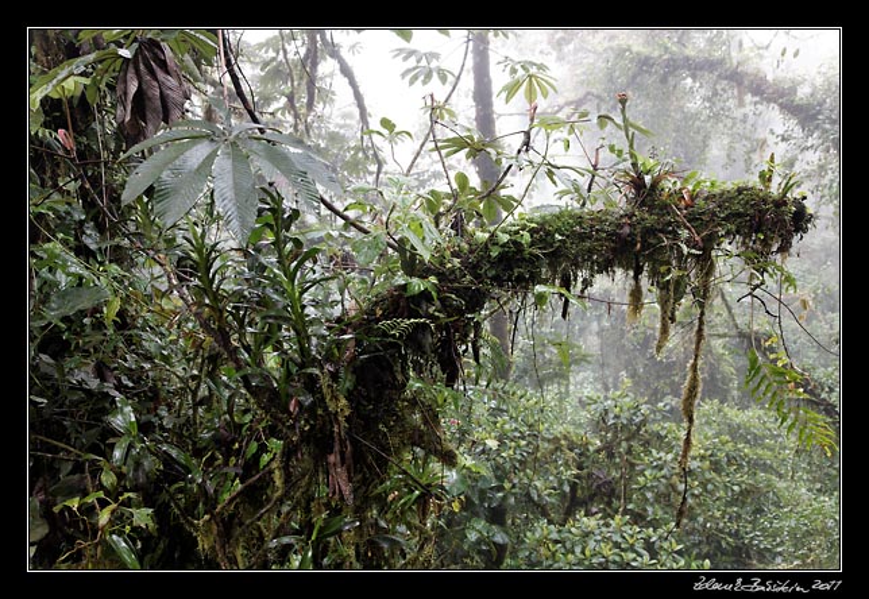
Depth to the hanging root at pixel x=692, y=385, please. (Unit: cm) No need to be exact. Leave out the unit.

247

